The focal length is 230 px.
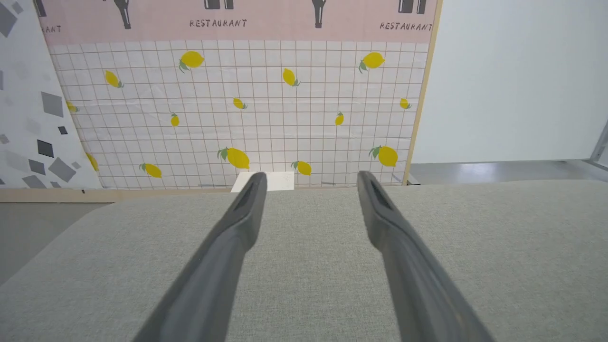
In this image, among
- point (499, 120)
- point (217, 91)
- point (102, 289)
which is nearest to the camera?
point (102, 289)

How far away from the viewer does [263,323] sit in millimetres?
204

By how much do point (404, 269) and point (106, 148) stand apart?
111.2 centimetres

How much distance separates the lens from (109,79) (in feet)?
2.49

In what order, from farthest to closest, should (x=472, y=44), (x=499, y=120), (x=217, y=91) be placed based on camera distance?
(x=499, y=120), (x=472, y=44), (x=217, y=91)

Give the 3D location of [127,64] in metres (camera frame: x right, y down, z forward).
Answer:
(-0.563, -0.318, 0.742)

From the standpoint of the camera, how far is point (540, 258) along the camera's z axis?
258mm

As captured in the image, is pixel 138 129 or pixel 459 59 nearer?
pixel 138 129

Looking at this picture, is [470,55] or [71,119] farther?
[470,55]

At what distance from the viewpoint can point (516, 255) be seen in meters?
0.26

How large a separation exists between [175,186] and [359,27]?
908 mm

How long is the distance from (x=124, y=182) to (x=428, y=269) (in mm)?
1157

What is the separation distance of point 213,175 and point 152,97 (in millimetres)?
349

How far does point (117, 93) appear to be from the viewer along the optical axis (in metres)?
0.78

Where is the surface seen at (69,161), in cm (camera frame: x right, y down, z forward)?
(-91.3, -0.1, 88.6)

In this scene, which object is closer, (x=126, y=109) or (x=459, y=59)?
(x=126, y=109)

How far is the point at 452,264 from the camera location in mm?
257

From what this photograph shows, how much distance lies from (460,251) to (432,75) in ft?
2.96

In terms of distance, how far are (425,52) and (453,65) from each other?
292 mm

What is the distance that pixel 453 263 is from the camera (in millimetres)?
257

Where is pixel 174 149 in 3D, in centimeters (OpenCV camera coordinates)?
(-48.1, -4.7, 88.3)

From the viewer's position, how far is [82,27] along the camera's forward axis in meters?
0.69

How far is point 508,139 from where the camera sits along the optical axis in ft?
3.61
